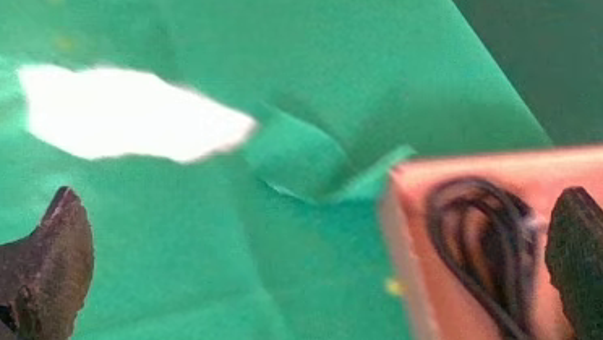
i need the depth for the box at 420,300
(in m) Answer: 0.398m
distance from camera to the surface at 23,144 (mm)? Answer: 472mm
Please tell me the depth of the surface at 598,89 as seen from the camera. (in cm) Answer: 181.6cm
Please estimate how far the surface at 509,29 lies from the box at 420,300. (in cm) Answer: 168.1cm
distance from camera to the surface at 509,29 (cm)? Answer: 193.9cm
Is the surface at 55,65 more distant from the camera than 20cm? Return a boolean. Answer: true
